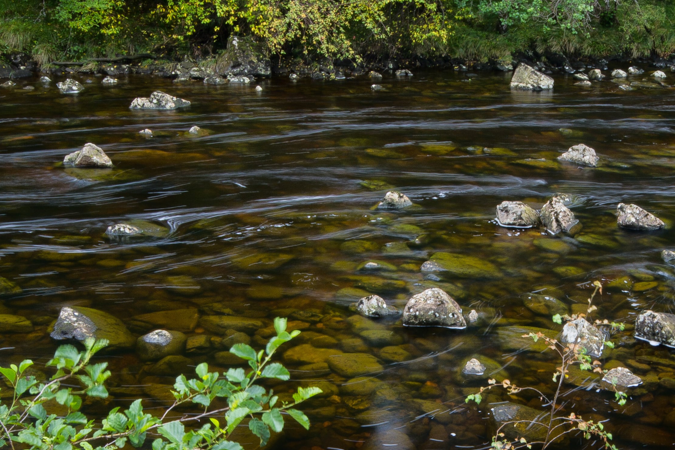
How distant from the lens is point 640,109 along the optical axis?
1906 centimetres

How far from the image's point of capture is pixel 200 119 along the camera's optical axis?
18630 millimetres

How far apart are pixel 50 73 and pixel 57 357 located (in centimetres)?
2303

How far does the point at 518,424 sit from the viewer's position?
20.2ft

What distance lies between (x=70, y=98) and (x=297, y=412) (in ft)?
65.7

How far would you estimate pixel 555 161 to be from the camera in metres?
14.6

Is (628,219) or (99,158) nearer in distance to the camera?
(628,219)

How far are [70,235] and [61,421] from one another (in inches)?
363

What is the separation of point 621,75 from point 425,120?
8557 millimetres

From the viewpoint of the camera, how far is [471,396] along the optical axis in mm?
6175

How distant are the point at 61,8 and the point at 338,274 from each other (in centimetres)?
1814

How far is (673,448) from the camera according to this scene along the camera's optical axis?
571 cm

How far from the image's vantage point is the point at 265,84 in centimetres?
2309

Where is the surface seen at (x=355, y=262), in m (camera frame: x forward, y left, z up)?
(9.90, -0.25, -0.47)

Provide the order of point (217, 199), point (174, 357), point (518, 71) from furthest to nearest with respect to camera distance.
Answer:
point (518, 71)
point (217, 199)
point (174, 357)

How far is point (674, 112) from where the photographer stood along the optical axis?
61.0 ft

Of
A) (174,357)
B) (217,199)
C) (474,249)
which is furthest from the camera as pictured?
(217,199)

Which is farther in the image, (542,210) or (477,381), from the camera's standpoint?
(542,210)

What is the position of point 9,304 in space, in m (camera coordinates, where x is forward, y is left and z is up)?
(9.08, 3.29, -0.86)

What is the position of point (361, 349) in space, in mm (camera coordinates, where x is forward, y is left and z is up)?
(7652, -239, -1177)

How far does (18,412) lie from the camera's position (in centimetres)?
477

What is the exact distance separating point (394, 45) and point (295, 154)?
10446 millimetres

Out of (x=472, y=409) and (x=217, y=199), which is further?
(x=217, y=199)
